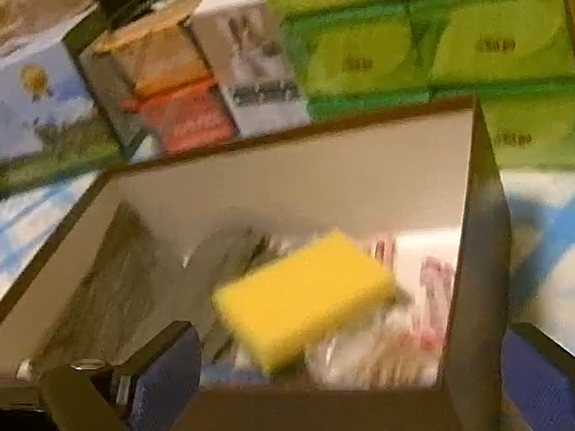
(1) Camera distance of the sponge? [mm] No need to be exact. Just the number.
Solution: 439
(2) So how long's the sponge? [mm] No need to be exact. Just the number.
Solution: 110
(3) Estimate how far from the lens the brown box at pixel x=413, y=167 is. [mm] No need to be exact. Just the number.
Solution: 485
